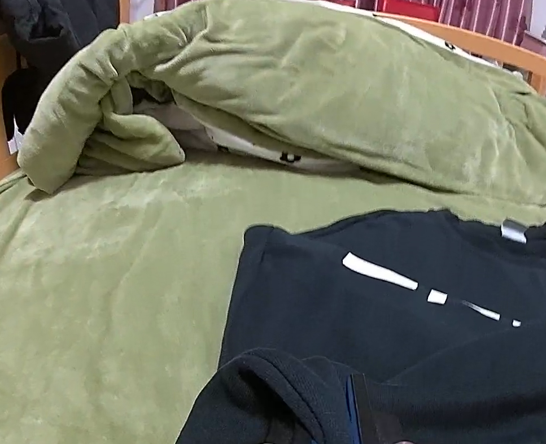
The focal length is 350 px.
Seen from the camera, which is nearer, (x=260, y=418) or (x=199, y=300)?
(x=260, y=418)

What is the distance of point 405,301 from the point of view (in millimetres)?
216

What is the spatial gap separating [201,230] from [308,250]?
12.8cm

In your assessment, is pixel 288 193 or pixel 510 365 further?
pixel 288 193

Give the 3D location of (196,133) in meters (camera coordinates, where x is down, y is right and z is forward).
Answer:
(-0.134, -0.115, 0.498)

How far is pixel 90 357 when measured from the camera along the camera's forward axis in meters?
0.206

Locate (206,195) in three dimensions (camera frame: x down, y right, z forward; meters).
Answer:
(-0.032, -0.077, 0.404)

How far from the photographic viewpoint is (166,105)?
0.495 m

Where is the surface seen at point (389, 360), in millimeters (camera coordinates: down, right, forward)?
(77, 65, 176)

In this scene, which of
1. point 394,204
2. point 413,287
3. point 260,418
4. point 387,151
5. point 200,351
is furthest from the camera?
point 387,151

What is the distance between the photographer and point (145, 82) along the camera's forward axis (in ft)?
1.511

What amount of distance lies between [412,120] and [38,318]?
0.479 metres

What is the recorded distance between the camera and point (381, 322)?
7.84 inches

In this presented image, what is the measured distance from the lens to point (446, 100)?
1.488 feet

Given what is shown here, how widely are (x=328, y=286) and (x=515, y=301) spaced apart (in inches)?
6.22

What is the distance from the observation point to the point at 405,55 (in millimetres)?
486

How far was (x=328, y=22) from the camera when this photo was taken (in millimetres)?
473

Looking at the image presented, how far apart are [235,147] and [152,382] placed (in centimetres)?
35.3

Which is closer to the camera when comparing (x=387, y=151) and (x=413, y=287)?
(x=413, y=287)

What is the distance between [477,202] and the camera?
39.0 centimetres

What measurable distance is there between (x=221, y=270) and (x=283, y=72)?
0.286m

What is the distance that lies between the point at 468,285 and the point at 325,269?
12.0 cm

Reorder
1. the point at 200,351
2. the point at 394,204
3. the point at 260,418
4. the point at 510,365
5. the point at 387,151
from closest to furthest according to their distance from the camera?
the point at 260,418
the point at 510,365
the point at 200,351
the point at 394,204
the point at 387,151
